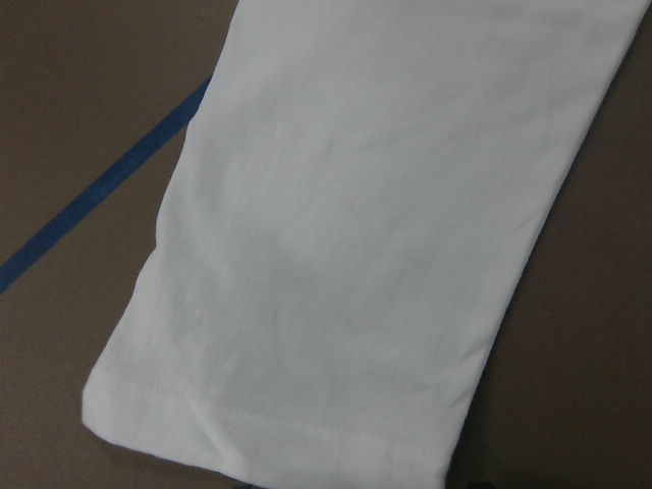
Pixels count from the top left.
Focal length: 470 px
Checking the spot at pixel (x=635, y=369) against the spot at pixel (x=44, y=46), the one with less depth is the spot at pixel (x=635, y=369).
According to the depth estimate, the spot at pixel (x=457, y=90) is 19 centimeters from the camera.
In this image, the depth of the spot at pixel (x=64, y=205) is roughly 20 centimeters.
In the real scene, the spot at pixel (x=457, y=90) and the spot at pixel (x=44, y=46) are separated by 19 centimeters, point to point.
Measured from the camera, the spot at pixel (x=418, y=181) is 18 centimeters away.
